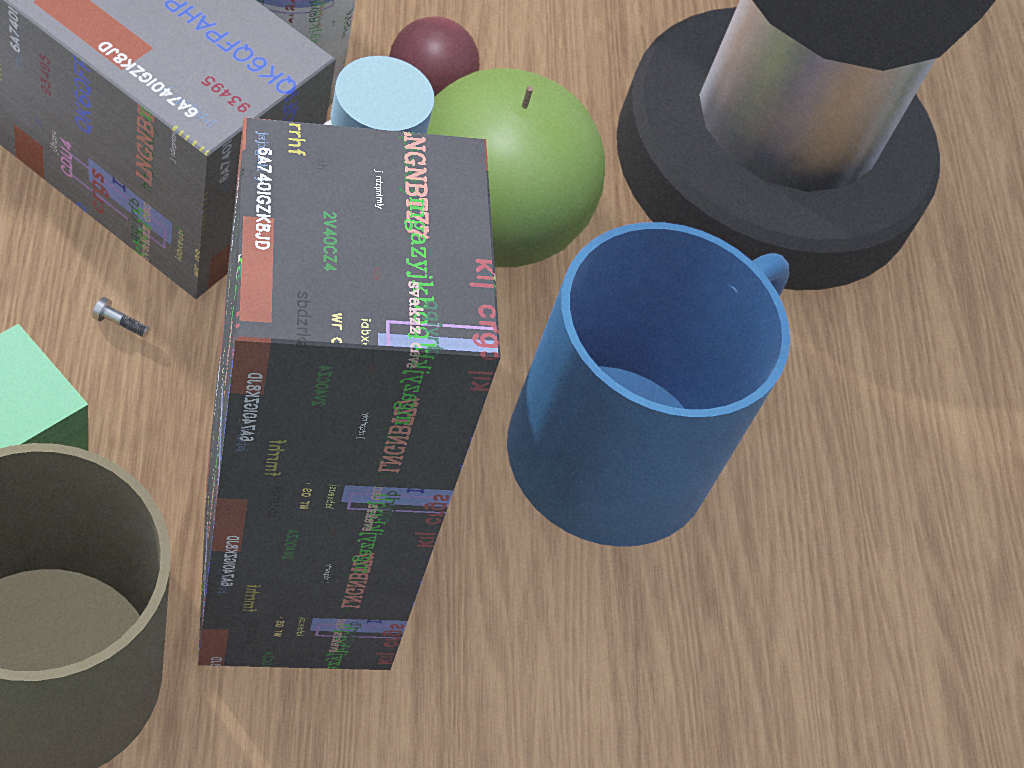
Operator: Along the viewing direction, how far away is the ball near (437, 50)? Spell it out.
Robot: Seven hundred eleven millimetres
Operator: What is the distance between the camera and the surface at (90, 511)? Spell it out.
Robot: Five hundred forty-six millimetres
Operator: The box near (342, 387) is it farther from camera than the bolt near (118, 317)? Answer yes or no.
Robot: No
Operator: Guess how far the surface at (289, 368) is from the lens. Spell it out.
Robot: Four hundred twenty-six millimetres
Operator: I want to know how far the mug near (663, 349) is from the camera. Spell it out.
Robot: Six hundred sixty-three millimetres
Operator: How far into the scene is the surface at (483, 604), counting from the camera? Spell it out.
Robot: Six hundred fifteen millimetres
